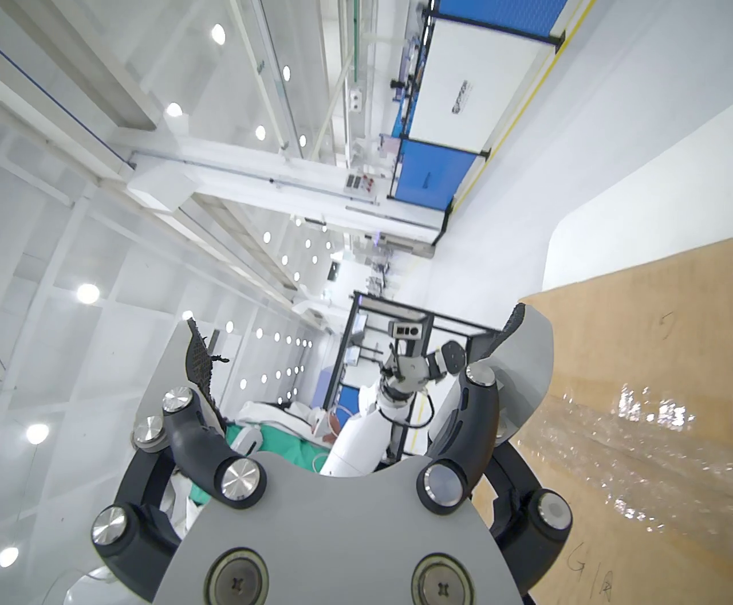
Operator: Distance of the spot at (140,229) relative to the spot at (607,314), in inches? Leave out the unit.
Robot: 196.0
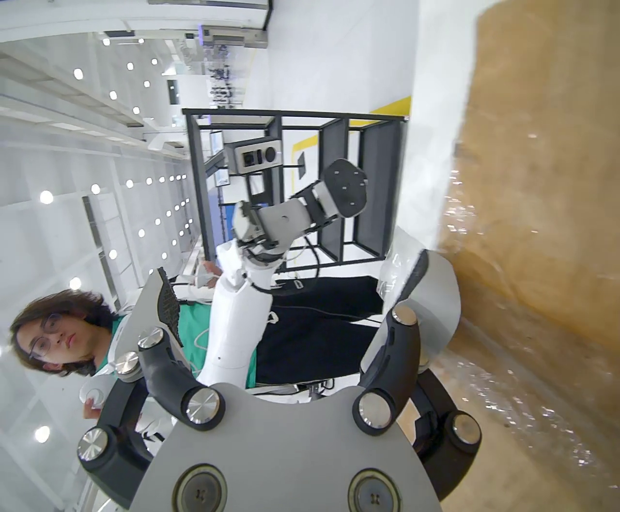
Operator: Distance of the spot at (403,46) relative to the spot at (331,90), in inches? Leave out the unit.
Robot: 32.9
